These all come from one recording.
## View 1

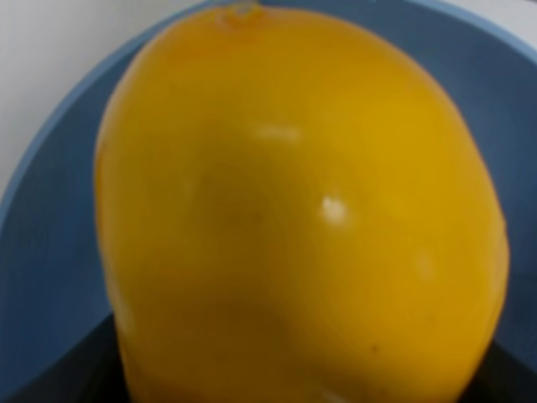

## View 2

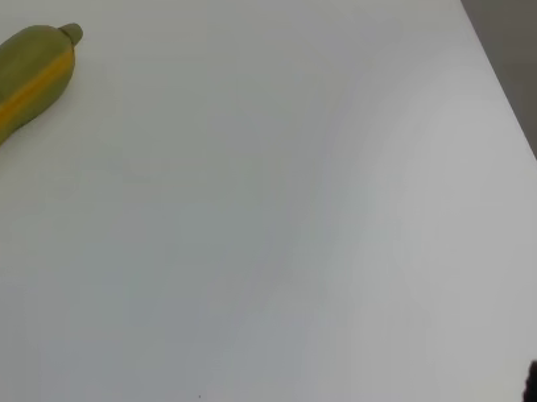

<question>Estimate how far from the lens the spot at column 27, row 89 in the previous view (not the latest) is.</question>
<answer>approx. 260 mm</answer>
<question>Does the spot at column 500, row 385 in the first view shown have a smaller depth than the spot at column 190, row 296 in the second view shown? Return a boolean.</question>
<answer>true</answer>
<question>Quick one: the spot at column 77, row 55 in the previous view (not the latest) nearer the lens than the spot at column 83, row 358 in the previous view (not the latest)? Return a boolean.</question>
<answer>false</answer>
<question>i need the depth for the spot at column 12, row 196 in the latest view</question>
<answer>approx. 486 mm</answer>
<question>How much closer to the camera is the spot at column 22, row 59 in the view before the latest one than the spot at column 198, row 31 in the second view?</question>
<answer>346 mm</answer>
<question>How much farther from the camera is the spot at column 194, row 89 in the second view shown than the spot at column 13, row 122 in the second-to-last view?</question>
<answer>305 mm</answer>
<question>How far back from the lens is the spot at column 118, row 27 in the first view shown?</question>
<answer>approx. 256 mm</answer>
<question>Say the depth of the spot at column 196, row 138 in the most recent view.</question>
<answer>approx. 532 mm</answer>
